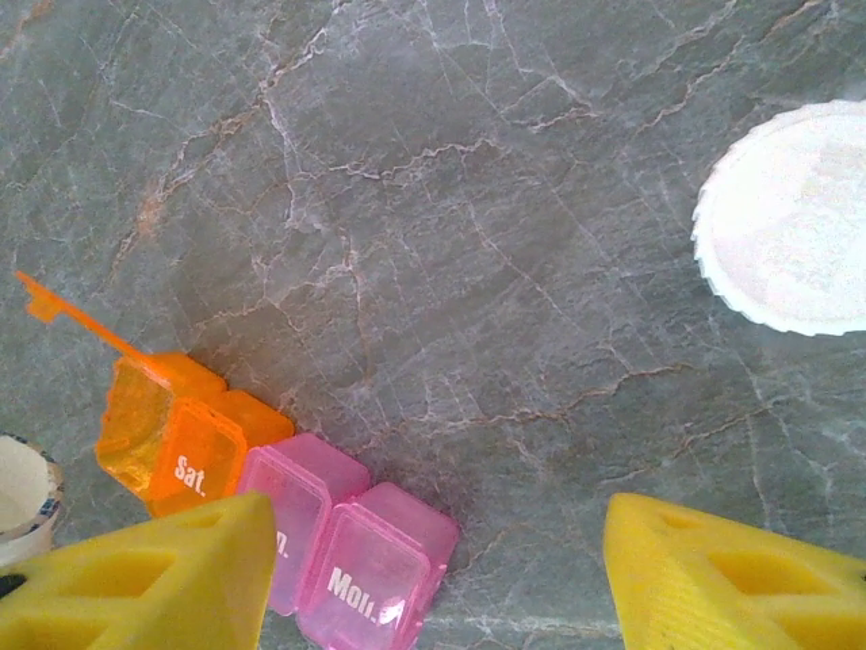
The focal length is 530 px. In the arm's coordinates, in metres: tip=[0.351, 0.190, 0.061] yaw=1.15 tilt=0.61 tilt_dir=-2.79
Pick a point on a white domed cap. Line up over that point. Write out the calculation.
White domed cap: at (780, 215)
Going straight down, the gripper lands at: (516, 456)
Error right in the image ~ 0.053 m
Error up in the image ~ 0.055 m
Image right, in the arm's axes = (cos(yaw), sin(yaw)) = (cos(1.15), sin(1.15)) = (0.408, 0.913)
Image up, in the arm's axes = (-sin(yaw), cos(yaw)) = (-0.913, 0.408)
Move = error right * image right + error up * image up = 0.053 * (0.408, 0.913) + 0.055 * (-0.913, 0.408) = (-0.029, 0.071) m
Target = tip + move = (0.351, 0.190) + (-0.029, 0.071) = (0.322, 0.261) m
Distance to move = sqrt((-0.029)**2 + 0.071**2) = 0.077 m
Lined up before the move (within 0.02 m)? 0.077 >= 0.02, so no
